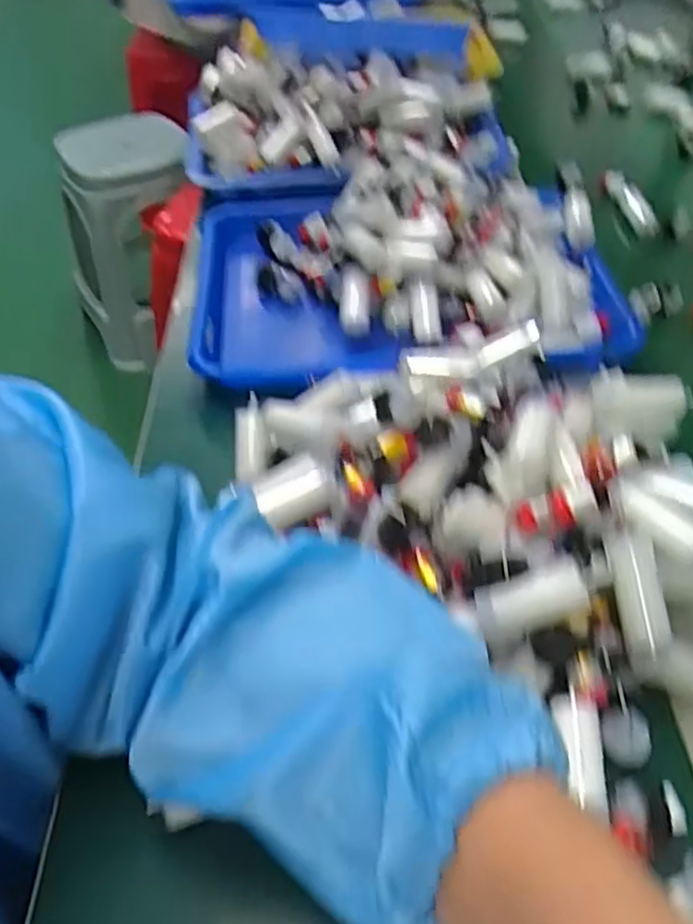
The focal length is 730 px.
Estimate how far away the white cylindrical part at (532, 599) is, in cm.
32.9
